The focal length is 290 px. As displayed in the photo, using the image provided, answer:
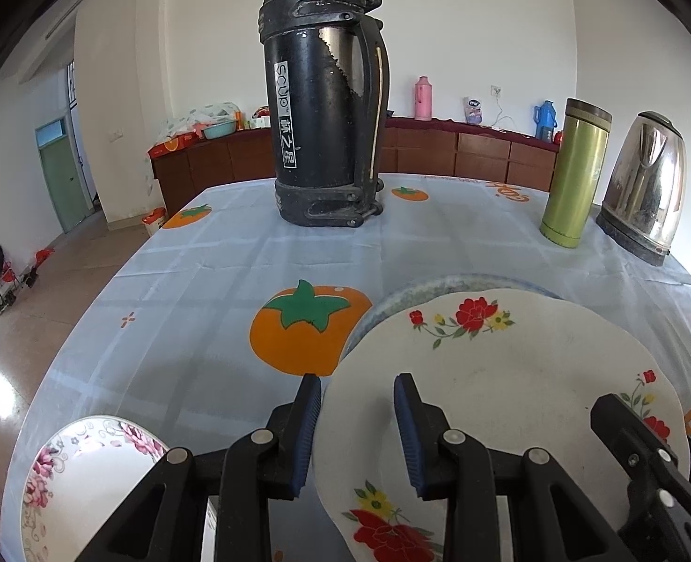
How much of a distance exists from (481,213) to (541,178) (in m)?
1.978

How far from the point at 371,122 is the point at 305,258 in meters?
0.148

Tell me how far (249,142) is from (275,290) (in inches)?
77.84

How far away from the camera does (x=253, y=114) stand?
2.046 meters

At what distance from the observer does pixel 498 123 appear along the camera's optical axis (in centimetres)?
180.5

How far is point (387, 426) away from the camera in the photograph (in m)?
0.112

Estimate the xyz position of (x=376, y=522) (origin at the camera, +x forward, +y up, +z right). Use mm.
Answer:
(70, -79, 10)

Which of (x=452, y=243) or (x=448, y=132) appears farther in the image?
(x=448, y=132)

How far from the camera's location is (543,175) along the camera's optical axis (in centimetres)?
166.8

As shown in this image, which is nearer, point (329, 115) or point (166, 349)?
point (166, 349)

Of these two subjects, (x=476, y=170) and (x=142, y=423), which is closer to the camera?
(x=142, y=423)

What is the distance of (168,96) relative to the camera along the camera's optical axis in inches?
74.31

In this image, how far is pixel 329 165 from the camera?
0.280 meters

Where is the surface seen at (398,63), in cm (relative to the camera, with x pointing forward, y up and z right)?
(169.2, 165.4, 37.1)

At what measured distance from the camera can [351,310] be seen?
0.207 metres

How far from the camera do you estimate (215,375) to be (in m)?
0.164

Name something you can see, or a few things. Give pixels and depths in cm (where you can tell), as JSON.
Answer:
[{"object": "wooden cabinet", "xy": [447, 153], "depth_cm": 174.4}, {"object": "pink-flowered bowl", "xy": [86, 496]}, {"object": "steel kettle", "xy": [646, 182]}, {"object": "green flask", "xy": [573, 172], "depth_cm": 23.5}, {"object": "blue-rimmed plate", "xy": [447, 285], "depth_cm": 17.3}, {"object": "black thermos", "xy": [327, 107], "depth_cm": 24.5}]

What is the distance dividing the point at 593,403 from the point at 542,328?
5.6cm
